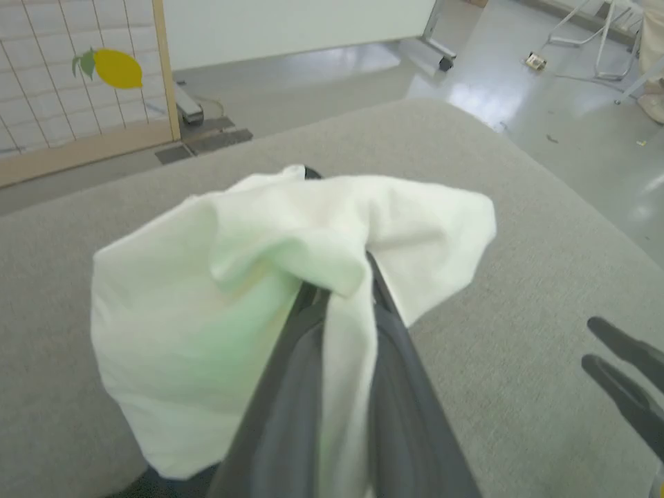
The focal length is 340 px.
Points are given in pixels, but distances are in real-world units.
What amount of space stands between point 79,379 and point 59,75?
706 millimetres

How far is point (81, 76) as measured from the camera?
2.091 ft

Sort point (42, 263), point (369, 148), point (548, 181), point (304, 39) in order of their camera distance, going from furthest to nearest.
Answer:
1. point (304, 39)
2. point (548, 181)
3. point (369, 148)
4. point (42, 263)

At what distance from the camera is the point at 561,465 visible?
24.8 cm

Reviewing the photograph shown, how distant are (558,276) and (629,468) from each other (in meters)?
0.17

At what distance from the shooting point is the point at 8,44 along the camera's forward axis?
0.53 m

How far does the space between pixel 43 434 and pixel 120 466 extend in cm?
4.1

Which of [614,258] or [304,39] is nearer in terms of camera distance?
[614,258]

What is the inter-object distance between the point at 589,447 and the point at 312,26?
122.3cm

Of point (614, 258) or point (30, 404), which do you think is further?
point (614, 258)

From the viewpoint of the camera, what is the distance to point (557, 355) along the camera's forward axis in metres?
0.30

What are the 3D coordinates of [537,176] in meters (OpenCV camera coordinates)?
(0.277, -0.099, 0.454)

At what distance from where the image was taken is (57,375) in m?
0.18

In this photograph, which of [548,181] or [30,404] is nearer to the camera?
[30,404]

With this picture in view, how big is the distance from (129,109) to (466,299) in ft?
2.69

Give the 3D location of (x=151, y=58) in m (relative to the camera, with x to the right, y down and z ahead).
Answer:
(-0.381, -0.403, 0.690)

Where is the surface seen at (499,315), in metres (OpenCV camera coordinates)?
(0.145, 0.057, 0.296)

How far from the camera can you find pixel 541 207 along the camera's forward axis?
0.41 meters

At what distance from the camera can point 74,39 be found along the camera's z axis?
580 millimetres

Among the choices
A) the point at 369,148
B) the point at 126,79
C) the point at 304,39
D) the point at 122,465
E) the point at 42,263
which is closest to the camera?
the point at 122,465

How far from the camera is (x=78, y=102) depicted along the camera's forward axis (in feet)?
2.22

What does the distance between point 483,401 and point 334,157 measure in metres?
0.25

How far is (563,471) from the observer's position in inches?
9.73
